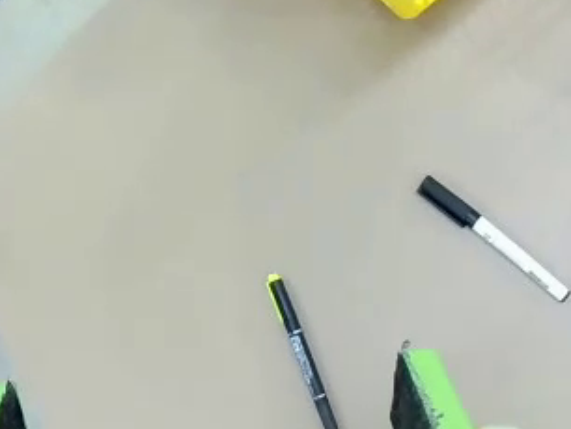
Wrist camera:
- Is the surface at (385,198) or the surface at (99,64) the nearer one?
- the surface at (385,198)
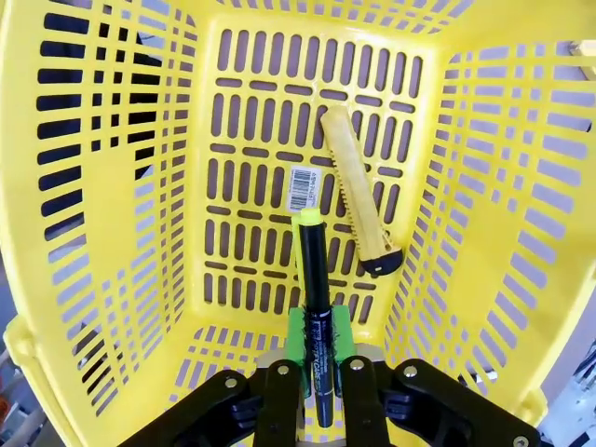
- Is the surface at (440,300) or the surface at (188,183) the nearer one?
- the surface at (440,300)
